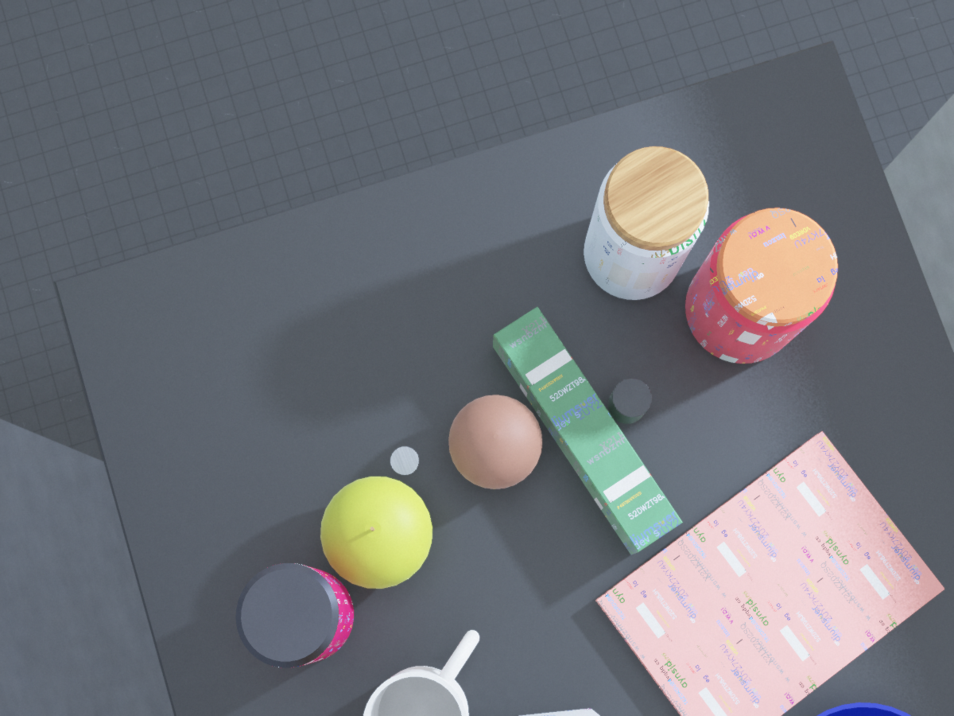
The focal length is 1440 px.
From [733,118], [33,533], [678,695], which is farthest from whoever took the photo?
[33,533]

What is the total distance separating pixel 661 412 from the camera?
1065 mm

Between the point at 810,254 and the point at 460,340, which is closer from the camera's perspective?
the point at 810,254

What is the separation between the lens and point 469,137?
2.061 metres

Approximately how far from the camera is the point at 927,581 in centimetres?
102.9

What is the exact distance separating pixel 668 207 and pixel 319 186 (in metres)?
1.177

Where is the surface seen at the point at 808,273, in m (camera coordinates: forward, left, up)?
(0.939, -0.216, 0.055)

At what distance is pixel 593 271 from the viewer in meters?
1.060

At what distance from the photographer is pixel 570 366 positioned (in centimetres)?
102.3

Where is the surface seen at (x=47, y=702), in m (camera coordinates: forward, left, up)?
(1.356, 0.403, -0.323)

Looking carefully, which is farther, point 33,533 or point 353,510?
point 33,533

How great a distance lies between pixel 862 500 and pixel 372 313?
38.3 centimetres

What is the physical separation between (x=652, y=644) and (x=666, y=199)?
0.318 metres

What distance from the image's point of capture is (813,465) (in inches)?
41.10

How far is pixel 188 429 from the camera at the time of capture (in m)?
1.063

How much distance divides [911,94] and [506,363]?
1243 mm

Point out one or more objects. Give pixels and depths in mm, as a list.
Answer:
- can (293, 615): 919 mm
- ball (495, 441): 994 mm

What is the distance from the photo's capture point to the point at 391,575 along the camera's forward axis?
988 mm
